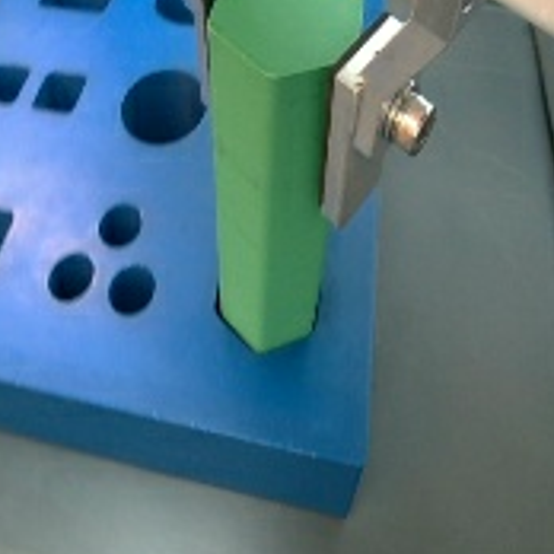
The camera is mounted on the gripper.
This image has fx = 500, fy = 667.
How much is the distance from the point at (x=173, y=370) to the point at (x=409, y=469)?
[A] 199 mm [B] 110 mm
B
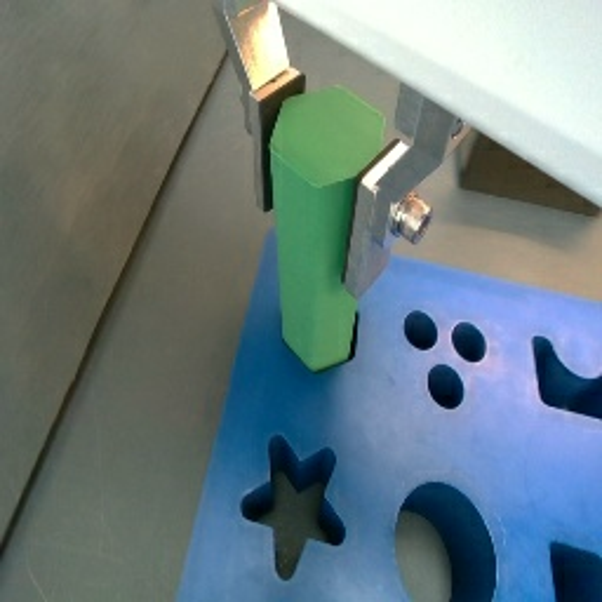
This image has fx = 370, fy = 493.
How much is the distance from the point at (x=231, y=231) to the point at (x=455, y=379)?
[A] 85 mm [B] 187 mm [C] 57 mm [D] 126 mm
B
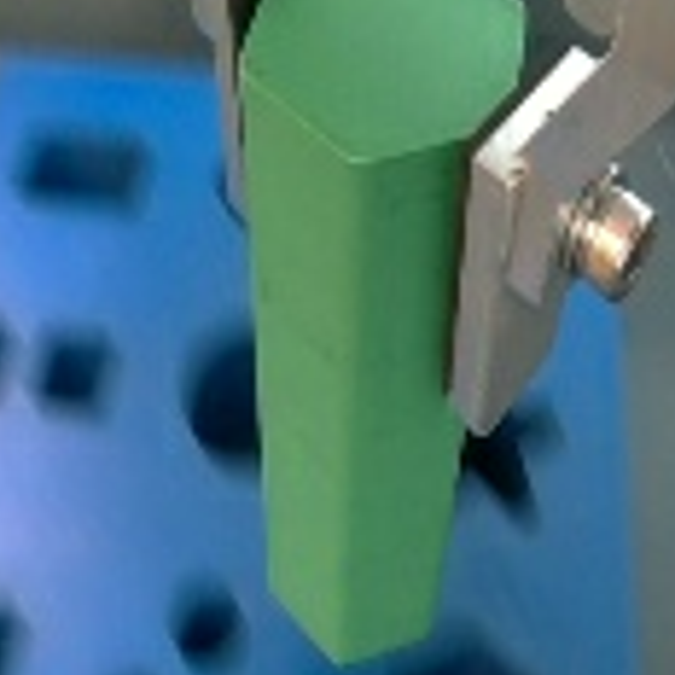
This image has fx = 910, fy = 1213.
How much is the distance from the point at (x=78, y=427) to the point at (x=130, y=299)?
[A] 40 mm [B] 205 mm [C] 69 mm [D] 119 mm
A
